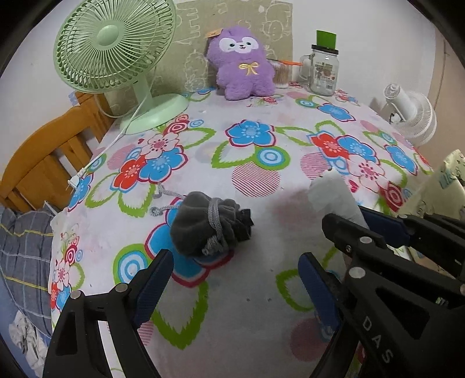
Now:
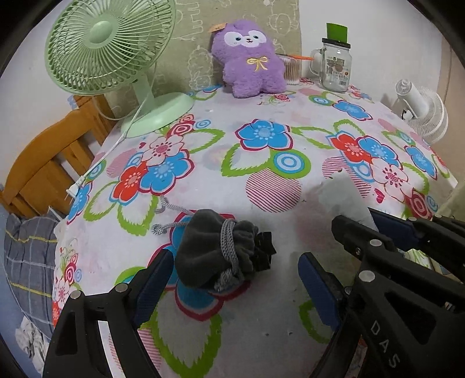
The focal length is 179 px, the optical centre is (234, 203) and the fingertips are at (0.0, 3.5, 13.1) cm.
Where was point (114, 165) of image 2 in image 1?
[114, 158]
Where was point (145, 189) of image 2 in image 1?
[144, 179]
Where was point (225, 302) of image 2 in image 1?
[211, 270]
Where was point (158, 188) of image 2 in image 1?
[156, 178]
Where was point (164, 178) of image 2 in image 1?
[161, 169]
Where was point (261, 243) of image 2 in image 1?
[242, 218]
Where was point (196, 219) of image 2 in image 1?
[188, 198]
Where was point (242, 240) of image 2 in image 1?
[225, 213]
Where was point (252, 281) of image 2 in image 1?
[234, 251]
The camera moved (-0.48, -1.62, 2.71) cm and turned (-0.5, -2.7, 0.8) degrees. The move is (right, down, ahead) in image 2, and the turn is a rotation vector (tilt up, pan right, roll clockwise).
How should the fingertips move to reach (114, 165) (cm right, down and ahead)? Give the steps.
Match in image 1: (114, 158)
Lens distortion: too large to triangulate
Depth ≈ 24.0 cm
Right of the camera ≈ -19.6 cm
Down from the camera ≈ -6.2 cm
Offset = (right, down, depth) − fingertips = (-19.6, -6.2, 24.0) − (0.0, 3.5, 13.1) = (-19.6, -9.7, 10.9) cm
If I closed now, would that point be between the fingertips? no
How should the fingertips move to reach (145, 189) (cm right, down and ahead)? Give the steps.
Match in image 1: (144, 179)
Lens distortion: too large to triangulate
Depth ≈ 19.3 cm
Right of the camera ≈ -10.5 cm
Down from the camera ≈ -1.6 cm
Offset = (right, down, depth) − fingertips = (-10.5, -1.6, 19.3) − (0.0, 3.5, 13.1) = (-10.5, -5.1, 6.2) cm
If I closed now, would that point be between the fingertips? no
